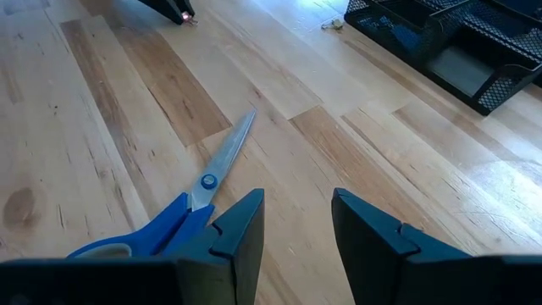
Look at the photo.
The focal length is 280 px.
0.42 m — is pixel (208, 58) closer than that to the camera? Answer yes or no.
yes
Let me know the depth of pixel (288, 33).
It's roughly 0.329 m from the lens.
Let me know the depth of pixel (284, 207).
It's about 0.193 m away.
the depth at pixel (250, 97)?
0.257 m from the camera.
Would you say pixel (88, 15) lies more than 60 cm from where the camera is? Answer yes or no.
no
